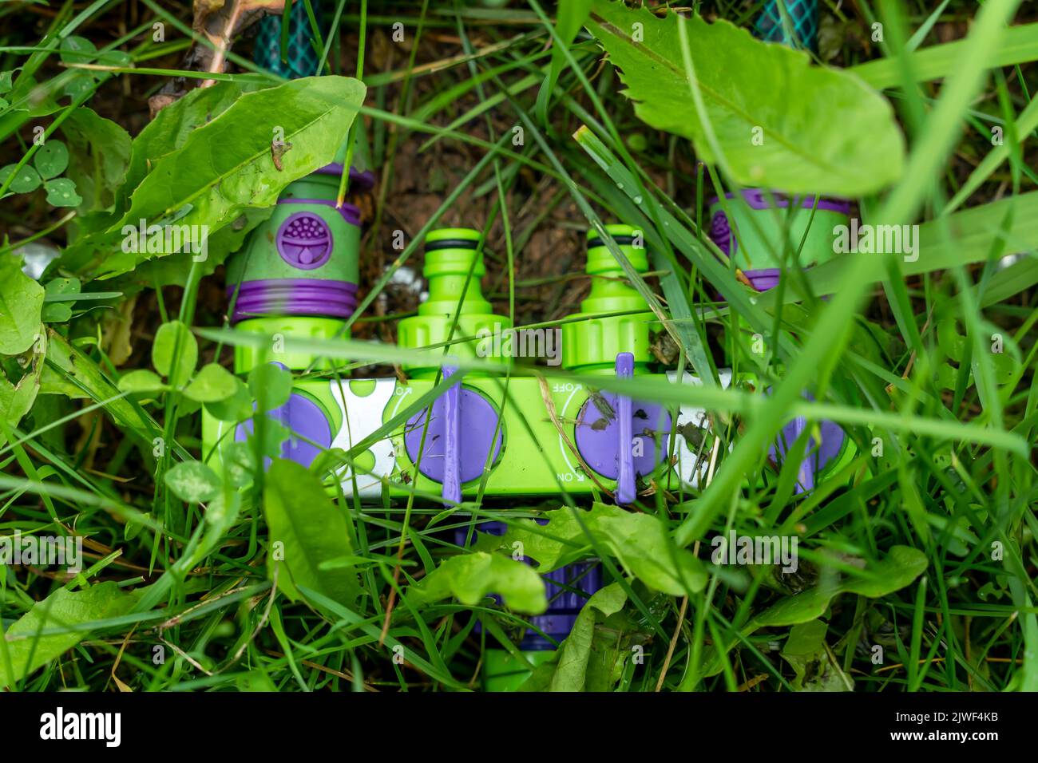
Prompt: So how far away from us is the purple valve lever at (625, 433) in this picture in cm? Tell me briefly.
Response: About 31.9 cm from the camera.

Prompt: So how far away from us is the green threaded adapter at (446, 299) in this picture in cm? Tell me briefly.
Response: About 34.4 cm from the camera.

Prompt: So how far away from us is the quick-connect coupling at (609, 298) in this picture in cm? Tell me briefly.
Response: About 34.2 cm from the camera.

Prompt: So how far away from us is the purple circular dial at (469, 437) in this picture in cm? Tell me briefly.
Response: About 32.8 cm from the camera.

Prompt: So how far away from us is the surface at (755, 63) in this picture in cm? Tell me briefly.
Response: About 27.4 cm from the camera.

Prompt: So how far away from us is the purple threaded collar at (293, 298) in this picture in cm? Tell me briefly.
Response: About 34.4 cm from the camera.

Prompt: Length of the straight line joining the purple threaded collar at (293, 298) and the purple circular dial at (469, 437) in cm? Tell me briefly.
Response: 6.9 cm

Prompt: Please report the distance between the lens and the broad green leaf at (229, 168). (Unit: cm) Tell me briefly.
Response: 33.2 cm.

